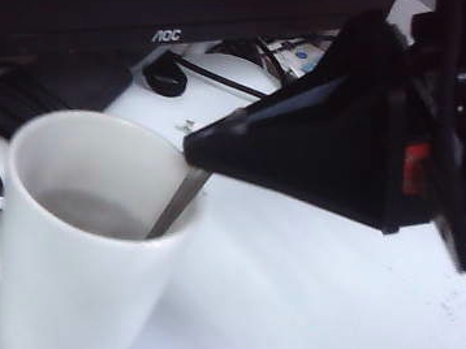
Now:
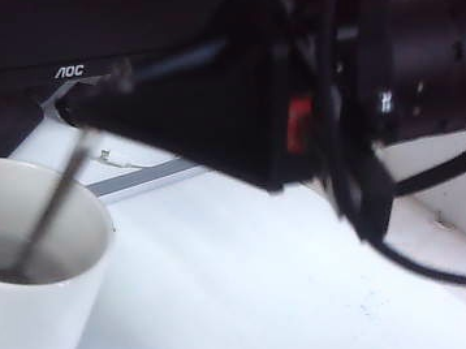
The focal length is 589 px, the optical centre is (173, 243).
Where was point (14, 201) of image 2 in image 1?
[108, 157]
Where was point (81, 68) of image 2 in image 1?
[178, 33]
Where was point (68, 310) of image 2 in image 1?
[152, 271]
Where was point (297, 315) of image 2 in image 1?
[373, 307]
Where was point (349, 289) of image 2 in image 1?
[431, 287]
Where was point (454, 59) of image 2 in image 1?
moved
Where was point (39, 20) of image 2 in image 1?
out of view
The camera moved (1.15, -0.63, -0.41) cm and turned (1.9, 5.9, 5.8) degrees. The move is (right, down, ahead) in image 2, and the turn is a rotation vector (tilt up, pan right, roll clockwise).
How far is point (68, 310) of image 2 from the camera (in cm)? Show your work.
Match in image 1: (152, 271)
Lens distortion: small
Without the rotation = (152, 271) rotated by (-1.9, -5.9, -5.8) degrees = (95, 296)
Disparity in x = 95 - 68 = 27 px
Pixels from centre = 95 - 173 = -78 px
Depth = (focal length · move right - pixels from centre · move ahead) / disparity = (589 · 1.15 - (-78) · (-0.41)) / 27 = (677.35 - 31.98) / 27 = 645.37 / 27 = 23.9 cm
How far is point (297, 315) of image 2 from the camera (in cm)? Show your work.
Match in image 1: (373, 307)
Lens distortion: small
Without the rotation = (373, 307) rotated by (-1.9, -5.9, -5.8) degrees = (314, 308)
Disparity in x = 314 - 297 = 17 px
Pixels from centre = 314 - 173 = 141 px
Depth = (focal length · move right - pixels from centre · move ahead) / disparity = (589 · 1.15 - 141 · (-0.41)) / 17 = (677.35 - (-57.81)) / 17 = 735.16 / 17 = 43.2 cm
